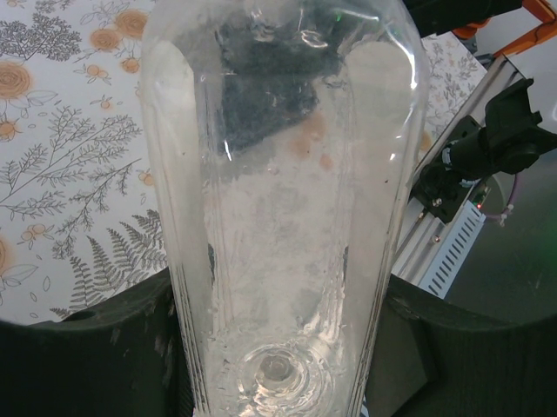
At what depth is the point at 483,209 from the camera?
0.51 metres

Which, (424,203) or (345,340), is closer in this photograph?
(345,340)

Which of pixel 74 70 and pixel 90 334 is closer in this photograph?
pixel 90 334

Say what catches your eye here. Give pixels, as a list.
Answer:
- clear bottle [283,200]

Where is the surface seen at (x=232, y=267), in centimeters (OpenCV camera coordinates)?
(-1.3, 1.7, 10.1)

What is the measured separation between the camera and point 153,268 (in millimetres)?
326

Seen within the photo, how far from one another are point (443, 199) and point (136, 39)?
442 mm

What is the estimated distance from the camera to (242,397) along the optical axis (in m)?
0.08

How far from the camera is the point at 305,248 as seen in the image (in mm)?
101

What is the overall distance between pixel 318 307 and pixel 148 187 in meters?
0.29

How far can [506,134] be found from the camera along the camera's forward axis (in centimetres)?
39.1

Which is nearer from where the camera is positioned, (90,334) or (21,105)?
(90,334)

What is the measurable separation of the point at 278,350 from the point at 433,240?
427mm

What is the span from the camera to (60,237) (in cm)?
30.6

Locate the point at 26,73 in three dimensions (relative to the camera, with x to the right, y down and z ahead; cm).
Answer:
(-24.7, -13.5, 33.6)

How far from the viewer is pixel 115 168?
0.34 metres

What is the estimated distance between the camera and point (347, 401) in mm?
79

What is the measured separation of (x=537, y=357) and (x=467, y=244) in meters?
0.50
